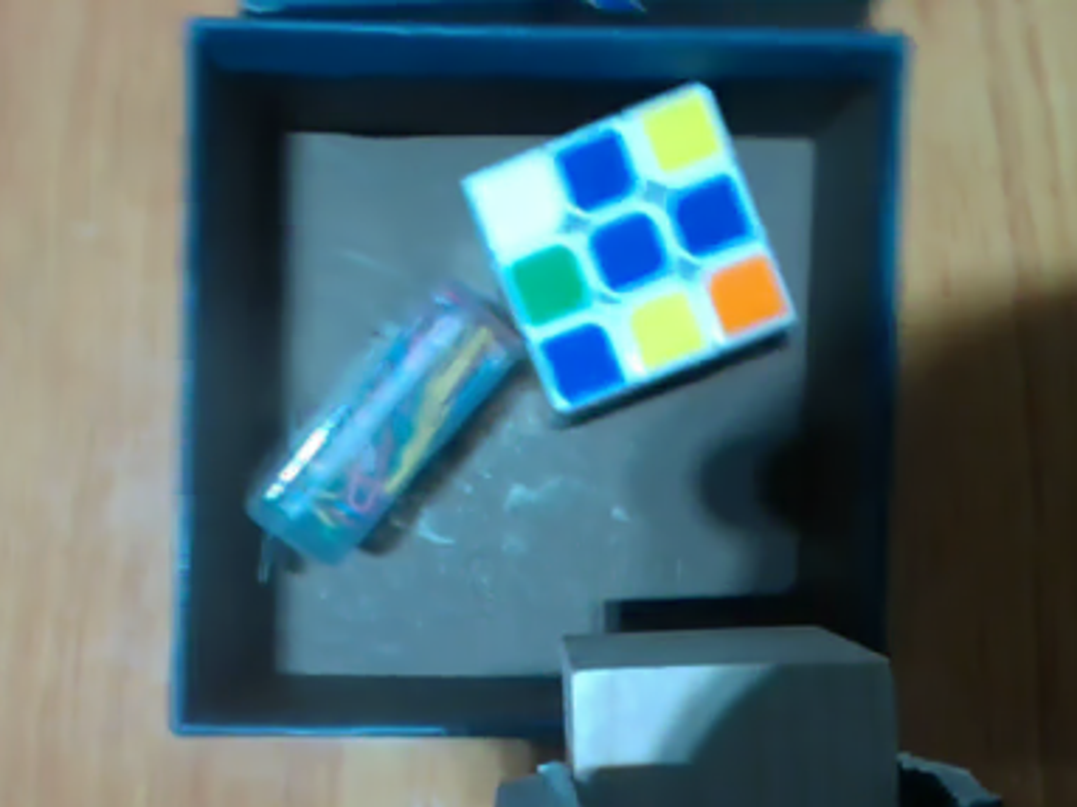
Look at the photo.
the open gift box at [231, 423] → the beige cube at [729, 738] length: 15.9 centimetres.
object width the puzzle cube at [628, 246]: 5.6 centimetres.
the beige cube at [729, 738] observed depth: 17.3 centimetres.
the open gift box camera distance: 29.1 centimetres.
